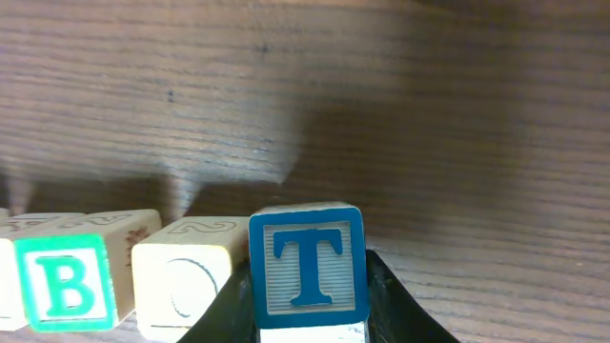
sensor-to-spot at pixel (65, 147) distance: 12.1 centimeters
pixel of the table: (429, 114)
